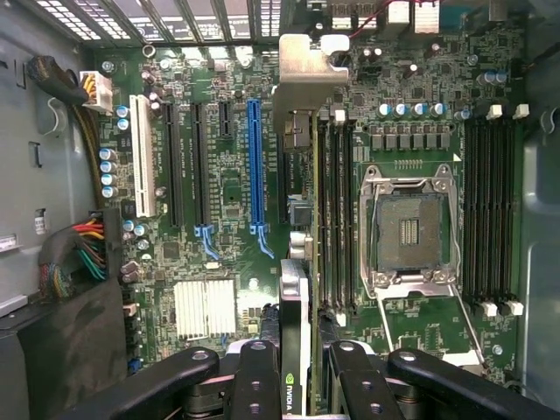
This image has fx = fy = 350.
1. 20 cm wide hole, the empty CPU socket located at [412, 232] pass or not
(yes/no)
yes
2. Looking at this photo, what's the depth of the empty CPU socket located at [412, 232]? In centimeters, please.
approximately 26.8 cm
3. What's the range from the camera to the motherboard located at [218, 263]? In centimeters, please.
approximately 26.5 cm
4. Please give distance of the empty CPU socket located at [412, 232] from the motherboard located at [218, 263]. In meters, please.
approximately 0.153 m
